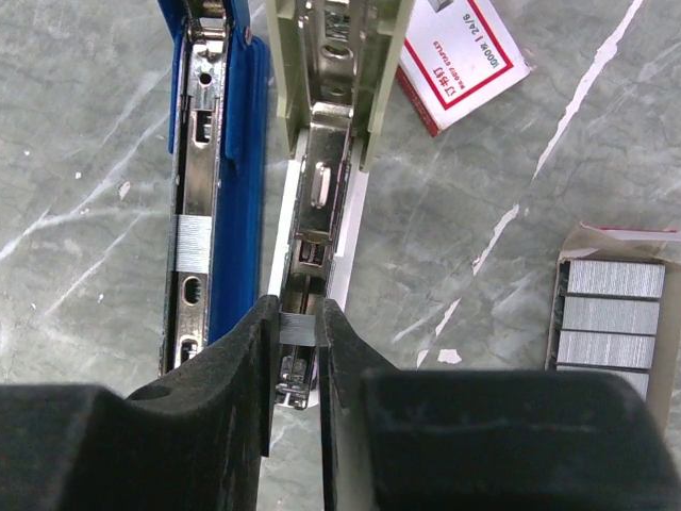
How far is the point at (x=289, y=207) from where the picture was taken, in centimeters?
approx. 16.3 centimeters
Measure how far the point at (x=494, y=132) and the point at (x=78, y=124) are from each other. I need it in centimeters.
approx. 16.2 centimeters
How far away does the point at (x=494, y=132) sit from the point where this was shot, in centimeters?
approx. 17.6 centimeters
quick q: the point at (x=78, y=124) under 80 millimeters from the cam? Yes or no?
no
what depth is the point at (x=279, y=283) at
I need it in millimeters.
approx. 173 millimeters
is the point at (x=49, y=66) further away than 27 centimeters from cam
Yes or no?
no
